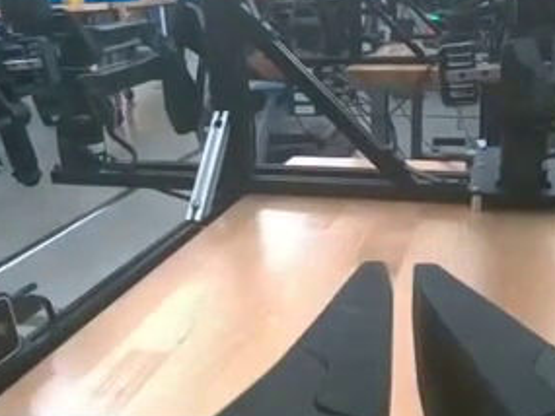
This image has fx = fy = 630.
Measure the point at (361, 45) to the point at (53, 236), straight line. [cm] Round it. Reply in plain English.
About 170 cm, straight-line.
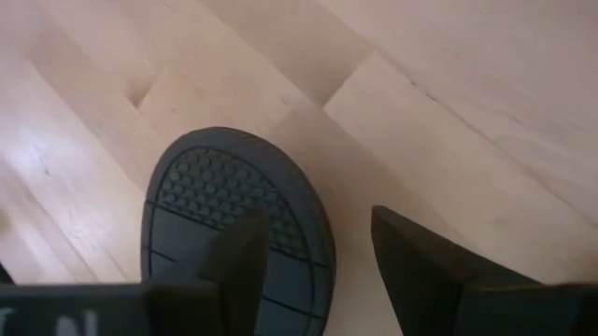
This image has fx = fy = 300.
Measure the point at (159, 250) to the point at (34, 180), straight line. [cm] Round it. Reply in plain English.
About 23 cm, straight-line.
